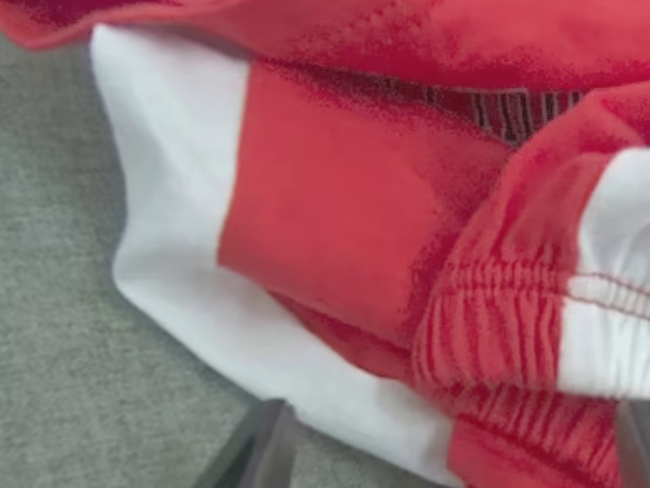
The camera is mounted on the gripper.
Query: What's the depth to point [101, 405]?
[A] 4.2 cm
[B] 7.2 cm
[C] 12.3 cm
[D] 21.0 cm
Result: C
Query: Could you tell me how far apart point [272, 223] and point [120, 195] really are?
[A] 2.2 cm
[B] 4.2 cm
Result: B
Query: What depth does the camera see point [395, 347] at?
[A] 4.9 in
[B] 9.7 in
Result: A
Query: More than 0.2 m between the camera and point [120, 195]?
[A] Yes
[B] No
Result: B
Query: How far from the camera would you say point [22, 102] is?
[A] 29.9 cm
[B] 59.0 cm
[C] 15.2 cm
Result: C
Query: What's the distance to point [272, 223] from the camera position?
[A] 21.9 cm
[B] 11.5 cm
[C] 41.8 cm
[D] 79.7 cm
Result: B
